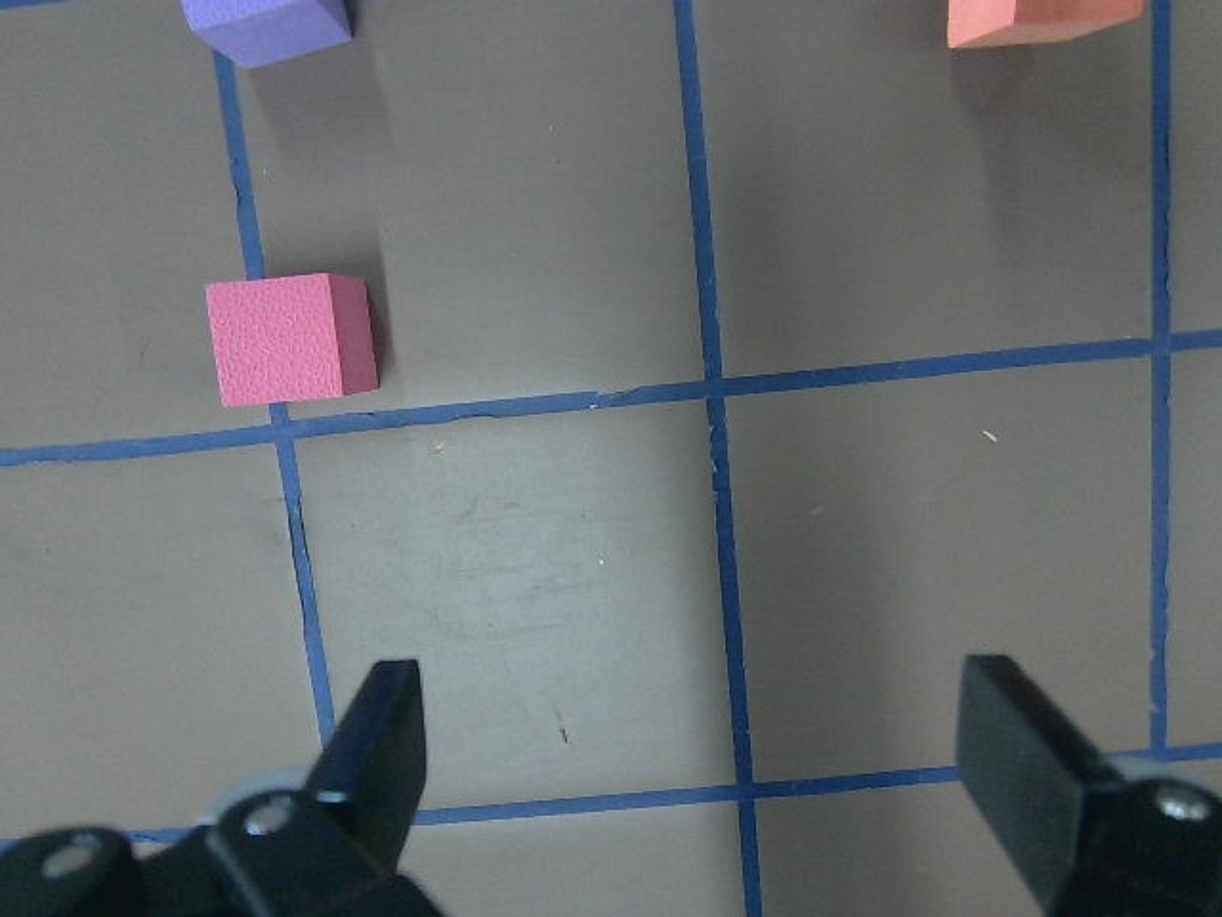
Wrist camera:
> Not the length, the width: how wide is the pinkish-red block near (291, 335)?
7 centimeters.
